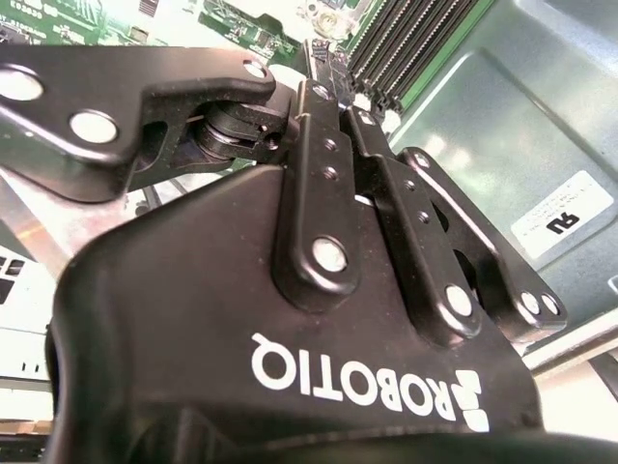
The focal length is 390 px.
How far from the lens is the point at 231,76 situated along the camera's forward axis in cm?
10.8

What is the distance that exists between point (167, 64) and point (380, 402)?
93 millimetres

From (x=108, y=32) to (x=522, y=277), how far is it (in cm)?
19.3

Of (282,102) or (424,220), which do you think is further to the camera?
(282,102)

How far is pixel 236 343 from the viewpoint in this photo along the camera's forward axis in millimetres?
60

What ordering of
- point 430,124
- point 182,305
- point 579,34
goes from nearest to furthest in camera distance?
point 182,305, point 579,34, point 430,124

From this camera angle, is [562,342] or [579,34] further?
[579,34]

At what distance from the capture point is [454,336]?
7.6 cm

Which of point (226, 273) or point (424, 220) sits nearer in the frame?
point (226, 273)

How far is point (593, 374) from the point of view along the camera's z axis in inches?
12.61

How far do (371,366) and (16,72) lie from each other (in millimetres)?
86

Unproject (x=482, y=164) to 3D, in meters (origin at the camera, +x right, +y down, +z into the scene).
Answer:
(0.075, -0.028, 0.163)

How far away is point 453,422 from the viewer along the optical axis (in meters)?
0.07

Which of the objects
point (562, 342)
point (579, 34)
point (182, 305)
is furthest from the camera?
point (579, 34)

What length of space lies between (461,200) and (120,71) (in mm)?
102

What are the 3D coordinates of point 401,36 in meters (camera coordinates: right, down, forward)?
(0.046, -0.094, 0.184)

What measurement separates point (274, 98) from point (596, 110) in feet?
0.35

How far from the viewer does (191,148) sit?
0.382 feet

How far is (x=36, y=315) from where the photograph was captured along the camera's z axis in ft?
0.64

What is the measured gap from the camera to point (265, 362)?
6.0cm

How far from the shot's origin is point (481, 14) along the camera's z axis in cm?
18.2

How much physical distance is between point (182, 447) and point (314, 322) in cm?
3.0

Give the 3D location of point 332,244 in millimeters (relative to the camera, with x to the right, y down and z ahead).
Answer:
(5, 3, 75)
